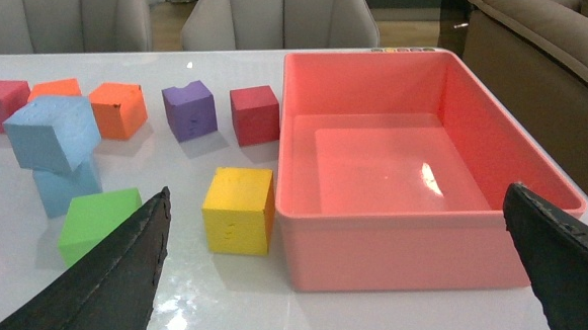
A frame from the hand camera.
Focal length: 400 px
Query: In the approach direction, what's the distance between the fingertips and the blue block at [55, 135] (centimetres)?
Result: about 24.7 cm
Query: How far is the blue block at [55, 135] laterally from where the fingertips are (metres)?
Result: left 0.236 m
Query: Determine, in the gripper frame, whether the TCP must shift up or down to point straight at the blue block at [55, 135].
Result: down
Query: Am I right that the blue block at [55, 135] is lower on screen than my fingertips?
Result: no
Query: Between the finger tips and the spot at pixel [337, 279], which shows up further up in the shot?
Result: the finger tips
